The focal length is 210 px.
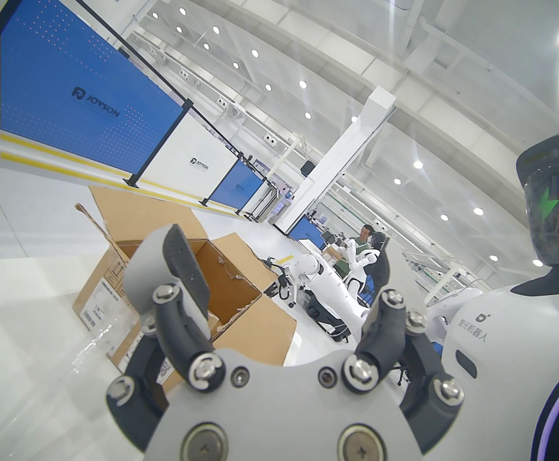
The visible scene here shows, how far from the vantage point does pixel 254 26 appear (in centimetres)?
755.2

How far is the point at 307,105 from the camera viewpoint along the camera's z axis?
8155 mm

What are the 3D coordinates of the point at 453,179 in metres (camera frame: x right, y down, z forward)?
(6.048, -1.836, 7.275)

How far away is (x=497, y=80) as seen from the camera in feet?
16.770

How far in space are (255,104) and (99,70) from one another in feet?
27.836

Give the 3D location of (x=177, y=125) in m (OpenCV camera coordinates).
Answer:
(-1.228, -1.197, 2.315)

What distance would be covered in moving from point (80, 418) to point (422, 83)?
9227mm

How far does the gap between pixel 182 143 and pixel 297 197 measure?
16.630ft

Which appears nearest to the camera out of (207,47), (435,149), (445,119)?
(445,119)

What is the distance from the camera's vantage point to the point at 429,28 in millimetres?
5352

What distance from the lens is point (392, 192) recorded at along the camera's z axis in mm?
8758

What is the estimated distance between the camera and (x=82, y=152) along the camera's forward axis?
176.4cm

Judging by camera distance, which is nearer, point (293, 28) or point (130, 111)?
point (130, 111)

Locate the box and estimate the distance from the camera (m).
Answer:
(257, 321), 0.446 m

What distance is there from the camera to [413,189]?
27.851 ft

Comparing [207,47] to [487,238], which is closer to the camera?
[487,238]

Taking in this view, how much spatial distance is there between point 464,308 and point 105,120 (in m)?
2.624

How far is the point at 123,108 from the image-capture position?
1.785 meters
